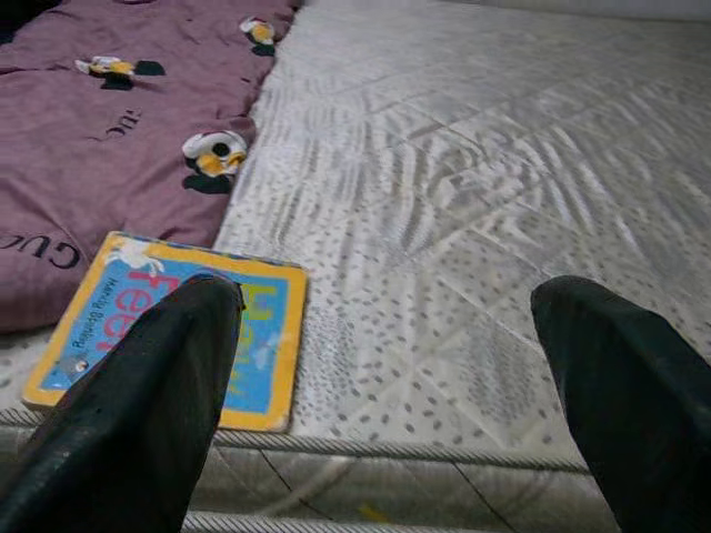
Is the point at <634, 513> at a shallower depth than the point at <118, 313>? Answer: Yes.
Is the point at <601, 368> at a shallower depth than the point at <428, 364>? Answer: Yes.
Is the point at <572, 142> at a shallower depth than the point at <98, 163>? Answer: No.
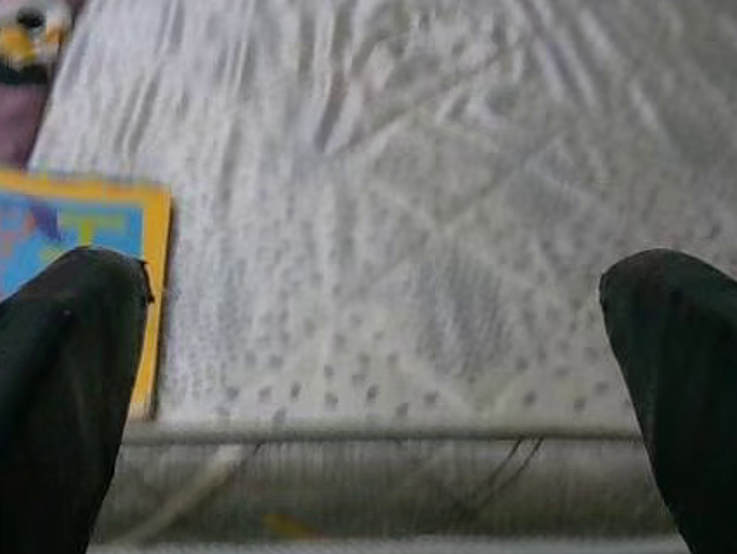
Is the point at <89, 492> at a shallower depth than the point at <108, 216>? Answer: Yes.
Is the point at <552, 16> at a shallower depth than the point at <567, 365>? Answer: No.
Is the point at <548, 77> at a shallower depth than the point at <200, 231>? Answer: No.
